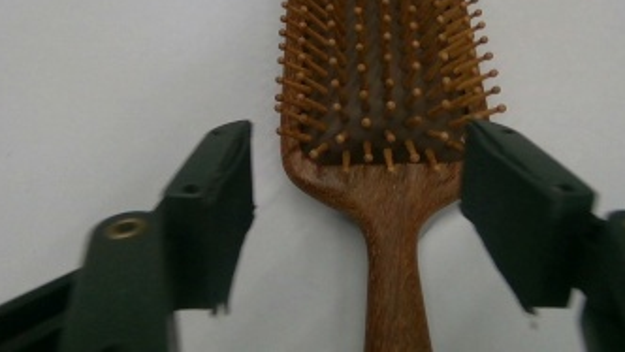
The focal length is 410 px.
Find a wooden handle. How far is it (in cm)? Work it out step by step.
Position in the image: (398, 332)
Endpoints: (368, 290), (421, 289)
Apparent span = sqrt((421 - 368)^2 + (290 - 289)^2) = 53 px
Physical span: about 1.7 cm
Depth = focal length * physical span / apparent span = 410 * 1.7 / 53 = 13.2 cm
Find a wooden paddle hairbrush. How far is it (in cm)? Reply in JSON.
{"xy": [381, 98], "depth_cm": 15.6}
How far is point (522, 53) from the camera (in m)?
0.19
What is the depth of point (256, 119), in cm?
18.4
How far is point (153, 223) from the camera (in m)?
0.07
